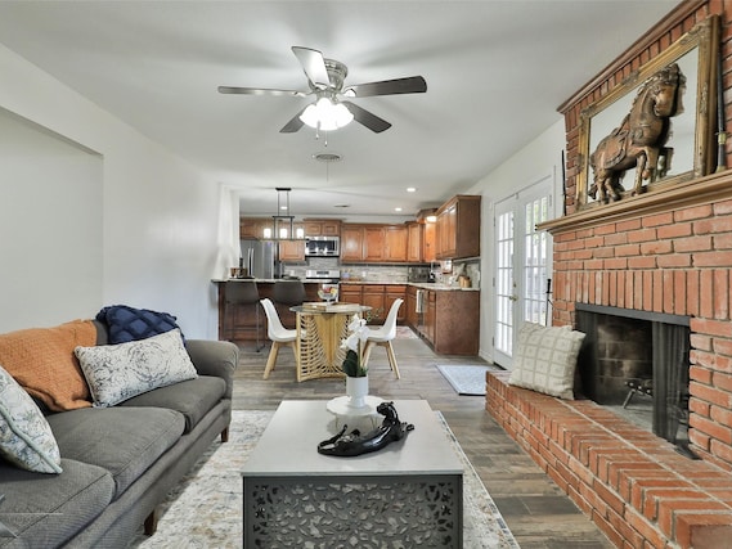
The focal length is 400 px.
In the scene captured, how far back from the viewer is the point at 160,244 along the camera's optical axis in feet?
13.5

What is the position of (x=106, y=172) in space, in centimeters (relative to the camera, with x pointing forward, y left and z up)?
(324, 207, 81)

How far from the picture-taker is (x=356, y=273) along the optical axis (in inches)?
358

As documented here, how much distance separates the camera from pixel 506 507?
6.27 ft

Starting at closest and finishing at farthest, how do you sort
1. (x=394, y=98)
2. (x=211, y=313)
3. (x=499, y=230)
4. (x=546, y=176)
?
(x=394, y=98), (x=546, y=176), (x=499, y=230), (x=211, y=313)

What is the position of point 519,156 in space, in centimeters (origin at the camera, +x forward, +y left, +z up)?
(418, -159, 123)

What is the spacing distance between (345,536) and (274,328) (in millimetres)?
3212

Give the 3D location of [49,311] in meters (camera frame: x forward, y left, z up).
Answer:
(3.24, 2.52, -0.30)

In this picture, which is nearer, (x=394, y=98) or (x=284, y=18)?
(x=284, y=18)

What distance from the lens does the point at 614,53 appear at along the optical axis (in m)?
2.31

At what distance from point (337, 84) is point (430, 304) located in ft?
13.4

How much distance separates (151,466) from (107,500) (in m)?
0.34

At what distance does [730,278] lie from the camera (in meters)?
1.58

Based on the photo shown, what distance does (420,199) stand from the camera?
709cm

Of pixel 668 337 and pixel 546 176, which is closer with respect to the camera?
pixel 668 337

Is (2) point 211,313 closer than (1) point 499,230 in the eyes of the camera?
No

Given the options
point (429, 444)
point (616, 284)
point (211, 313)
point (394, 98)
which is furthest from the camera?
point (211, 313)

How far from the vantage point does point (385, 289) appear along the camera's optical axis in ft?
27.2

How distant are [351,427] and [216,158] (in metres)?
3.83

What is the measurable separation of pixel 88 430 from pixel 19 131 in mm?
2930

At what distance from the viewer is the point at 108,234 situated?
128 inches

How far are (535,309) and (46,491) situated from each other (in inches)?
144

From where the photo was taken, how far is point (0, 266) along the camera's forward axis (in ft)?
10.6
